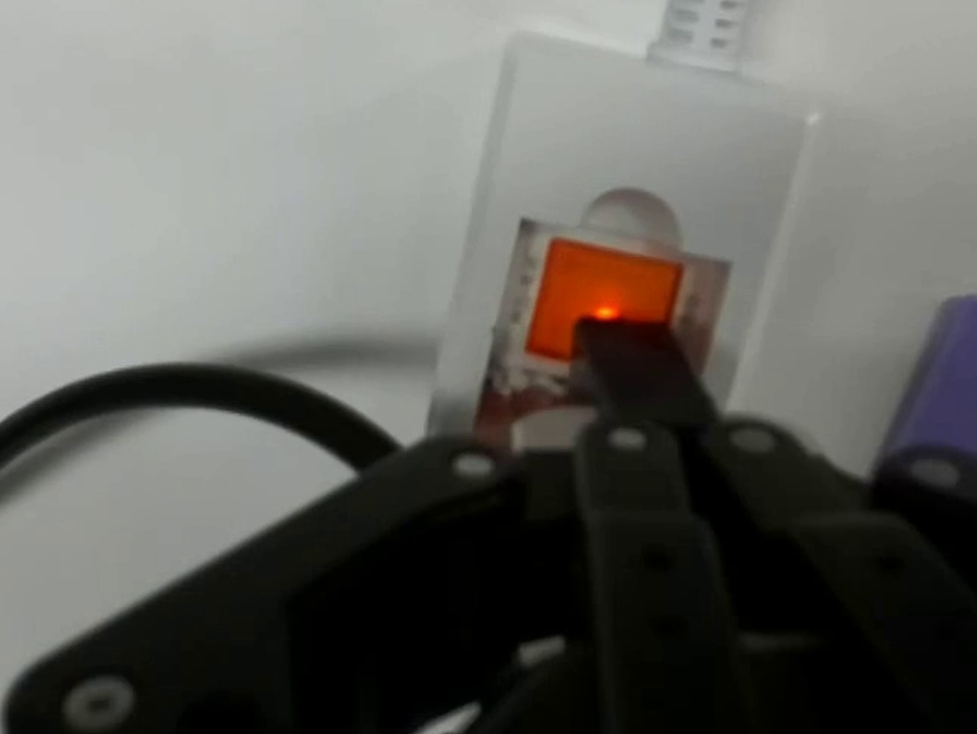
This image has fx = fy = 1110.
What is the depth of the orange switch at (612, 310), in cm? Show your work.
Real size ~ 2.1 cm
Opposite edges: (537, 294), (668, 322)
Size in the image = sqrt((668 - 537)**2 + (322 - 294)**2) = 134 px
Depth = focal length * real size / size in the image = 1110 * 2.1 / 134 = 17.4 cm
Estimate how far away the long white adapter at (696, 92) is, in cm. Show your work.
Real size ~ 4.7 cm
Opposite edges: (509, 50), (816, 119)
Size in the image = sqrt((816 - 509)**2 + (119 - 50)**2) = 315 px
Depth = focal length * real size / size in the image = 1110 * 4.7 / 315 = 16.6 cm
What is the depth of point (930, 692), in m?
0.081
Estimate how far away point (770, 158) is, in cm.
16.6
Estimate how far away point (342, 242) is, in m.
0.217
